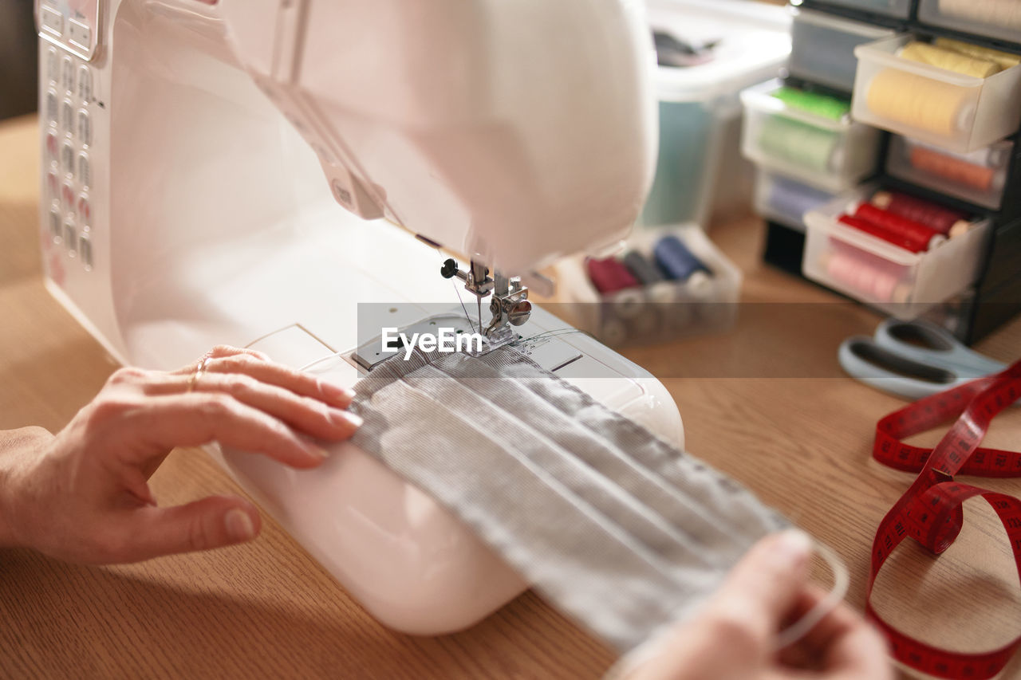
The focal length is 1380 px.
Edge to edge, the thread spool seen at 921,102 spans 2.9 cm.
The span of the thread spool seen at 921,102 along its longest direction is 6.0 cm.
Measured end to end, the red thread spool seen at 893,229 is approximately 6.2 cm.
